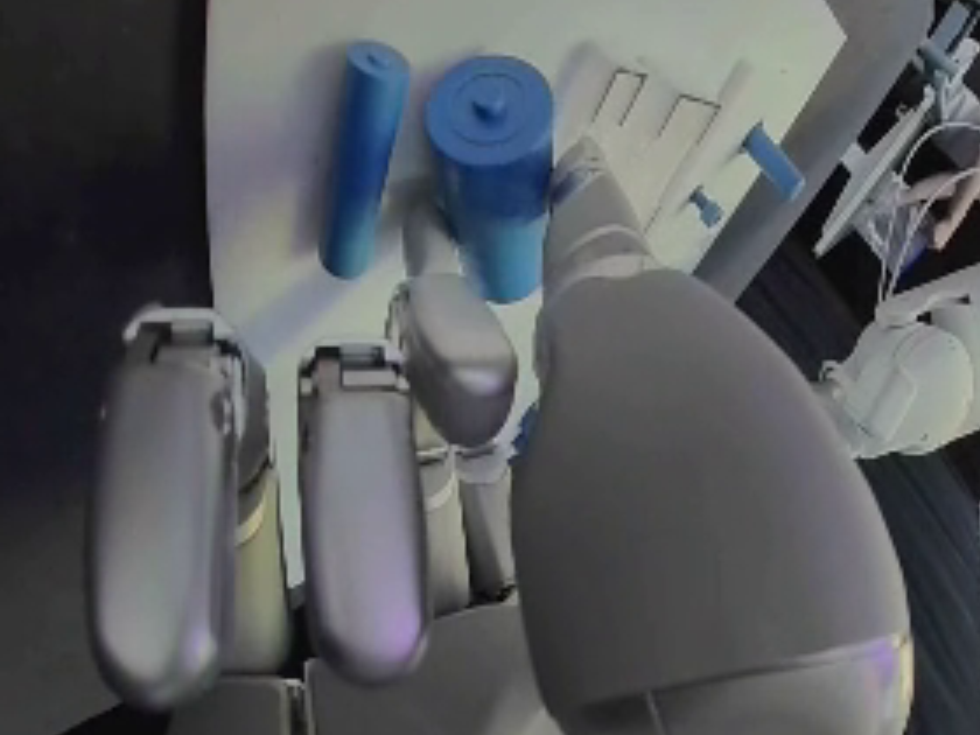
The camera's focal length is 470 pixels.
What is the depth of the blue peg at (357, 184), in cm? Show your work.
Physical span ≈ 4.9 cm
Opposite edges: (341, 278), (382, 47)
Span in the image = √((382 − 341)² + (278 − 47)²) = 235 px
Distance = focal length × physical span ÷ span in the image = 470 × 4.9 ÷ 235 = 9.8 cm
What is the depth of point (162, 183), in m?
0.085
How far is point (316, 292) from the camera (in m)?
0.136
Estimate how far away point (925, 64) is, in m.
1.048
